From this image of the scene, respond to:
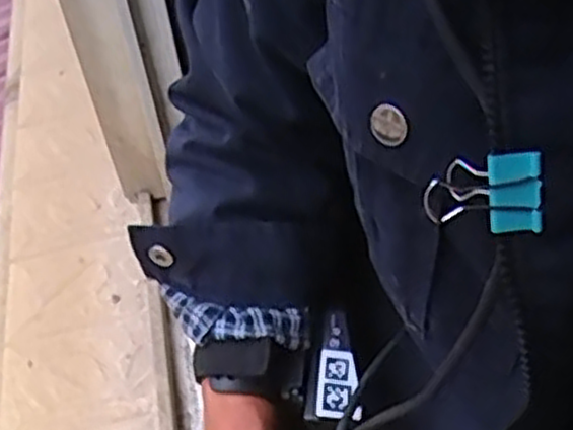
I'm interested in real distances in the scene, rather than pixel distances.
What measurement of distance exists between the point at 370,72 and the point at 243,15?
99 mm

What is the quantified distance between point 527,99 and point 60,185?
645mm

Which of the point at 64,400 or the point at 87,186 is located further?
the point at 87,186

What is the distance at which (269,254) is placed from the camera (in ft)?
1.396

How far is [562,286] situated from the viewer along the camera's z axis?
258 millimetres

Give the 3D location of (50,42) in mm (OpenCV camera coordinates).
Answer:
(-289, -211, 965)

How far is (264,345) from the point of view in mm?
410

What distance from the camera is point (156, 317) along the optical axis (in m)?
0.648

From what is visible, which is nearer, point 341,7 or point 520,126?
point 520,126

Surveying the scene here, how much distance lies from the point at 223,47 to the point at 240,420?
0.190 m

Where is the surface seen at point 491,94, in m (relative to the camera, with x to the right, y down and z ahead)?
(0.063, -0.037, 0.246)

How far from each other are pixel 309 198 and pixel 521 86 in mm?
215

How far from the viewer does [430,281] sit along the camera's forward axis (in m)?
0.341

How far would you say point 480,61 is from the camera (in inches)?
9.65

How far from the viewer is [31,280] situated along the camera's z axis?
72.7 centimetres

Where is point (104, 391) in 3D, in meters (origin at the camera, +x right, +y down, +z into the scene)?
(-0.146, 0.143, 0.638)

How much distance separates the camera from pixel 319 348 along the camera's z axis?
43.6 cm

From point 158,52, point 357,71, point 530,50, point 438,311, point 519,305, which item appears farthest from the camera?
point 158,52

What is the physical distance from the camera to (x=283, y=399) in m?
0.432

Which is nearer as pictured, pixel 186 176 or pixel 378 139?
pixel 378 139

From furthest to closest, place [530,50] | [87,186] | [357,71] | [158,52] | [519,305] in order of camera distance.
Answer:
[87,186], [158,52], [357,71], [519,305], [530,50]

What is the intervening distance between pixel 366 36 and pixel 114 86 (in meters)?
0.418

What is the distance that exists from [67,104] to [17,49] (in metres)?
0.160
